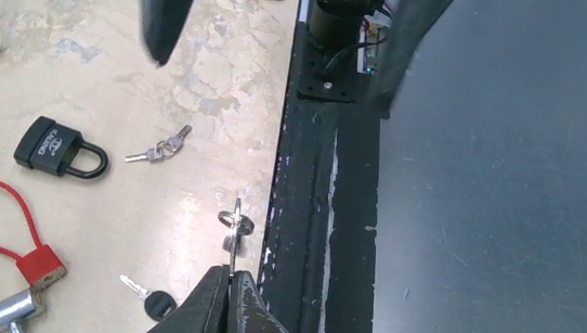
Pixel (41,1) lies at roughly five hundred ninety-eight millimetres from the camera.
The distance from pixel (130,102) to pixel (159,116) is forty millimetres.
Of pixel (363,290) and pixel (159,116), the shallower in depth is pixel (363,290).
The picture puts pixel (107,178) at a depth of four hundred eighty-one millimetres.
